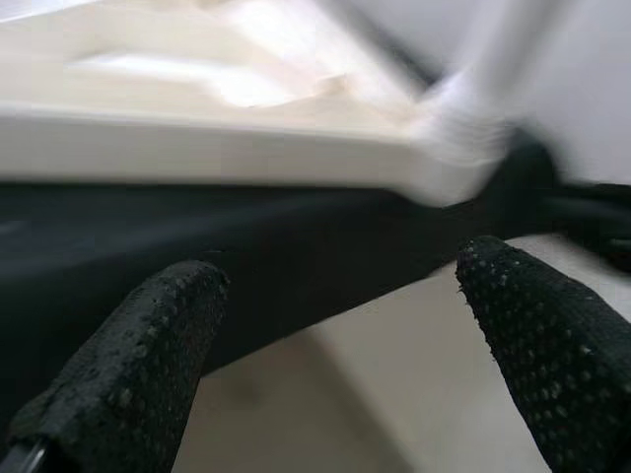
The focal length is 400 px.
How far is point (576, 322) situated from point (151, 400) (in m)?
0.069

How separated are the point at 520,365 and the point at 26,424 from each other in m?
0.079

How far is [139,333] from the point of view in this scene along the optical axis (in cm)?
6.3

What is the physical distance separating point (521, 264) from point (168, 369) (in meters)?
0.071

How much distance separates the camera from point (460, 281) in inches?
3.90

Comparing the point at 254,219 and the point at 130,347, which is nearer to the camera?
the point at 130,347

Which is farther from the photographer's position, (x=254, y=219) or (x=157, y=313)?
(x=254, y=219)

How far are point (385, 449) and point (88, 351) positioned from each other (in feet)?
2.942

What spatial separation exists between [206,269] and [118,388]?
39 mm

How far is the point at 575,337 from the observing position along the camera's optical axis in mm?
63

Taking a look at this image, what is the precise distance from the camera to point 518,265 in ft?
0.268

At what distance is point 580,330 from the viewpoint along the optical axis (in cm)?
6.3

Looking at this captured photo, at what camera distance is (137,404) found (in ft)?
0.194

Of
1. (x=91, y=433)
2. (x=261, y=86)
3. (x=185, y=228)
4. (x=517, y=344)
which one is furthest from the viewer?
(x=261, y=86)

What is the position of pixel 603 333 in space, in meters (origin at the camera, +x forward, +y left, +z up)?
(0.062, -0.044, -0.015)

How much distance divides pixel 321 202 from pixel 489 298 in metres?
0.125

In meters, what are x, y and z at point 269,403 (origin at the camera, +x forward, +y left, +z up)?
(0.825, 0.102, -0.346)

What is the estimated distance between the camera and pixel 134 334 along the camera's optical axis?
63 mm

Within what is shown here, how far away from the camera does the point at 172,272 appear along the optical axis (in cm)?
8.6

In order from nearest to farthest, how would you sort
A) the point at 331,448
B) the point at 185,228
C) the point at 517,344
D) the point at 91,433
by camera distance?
the point at 91,433, the point at 517,344, the point at 185,228, the point at 331,448

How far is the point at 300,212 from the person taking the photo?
19.4cm

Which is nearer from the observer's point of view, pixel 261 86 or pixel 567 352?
pixel 567 352

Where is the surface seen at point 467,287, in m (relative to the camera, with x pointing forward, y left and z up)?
(0.095, -0.035, -0.012)
